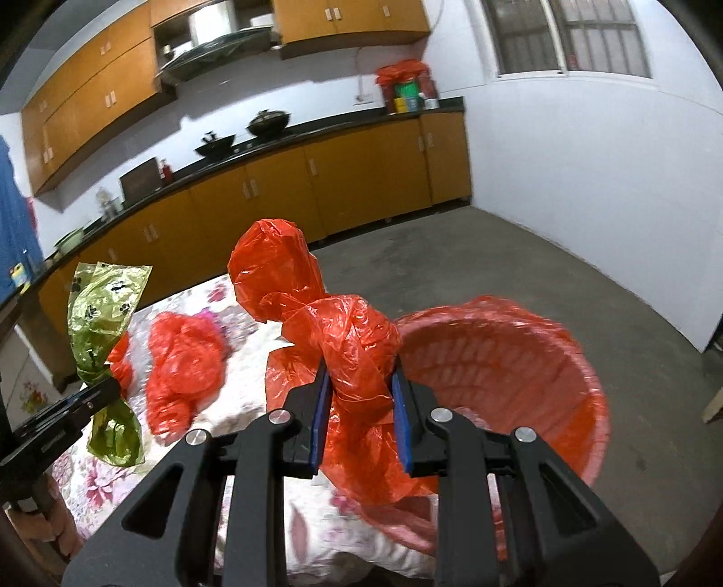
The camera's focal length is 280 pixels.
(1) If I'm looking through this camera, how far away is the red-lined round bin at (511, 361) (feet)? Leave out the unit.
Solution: 1.1
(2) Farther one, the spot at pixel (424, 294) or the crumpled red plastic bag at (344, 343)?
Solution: spot at pixel (424, 294)
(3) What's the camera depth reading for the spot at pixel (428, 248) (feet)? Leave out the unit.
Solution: 5.2
